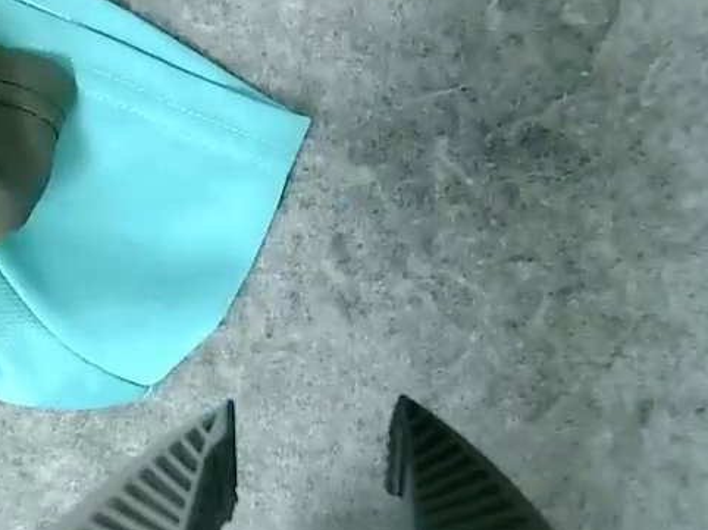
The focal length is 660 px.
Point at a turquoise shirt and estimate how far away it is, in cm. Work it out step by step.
Location: (137, 213)
Opposite edges: (3, 400), (137, 16)
Span in the image = sqrt((137 - 3)**2 + (400 - 16)**2) = 407 px
True span ~ 12.4 cm
Distance = focal length * true span / span in the image = 660 * 12.4 / 407 = 20.1 cm
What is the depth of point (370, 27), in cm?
19.9
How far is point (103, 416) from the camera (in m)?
0.229
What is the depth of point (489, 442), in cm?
23.4
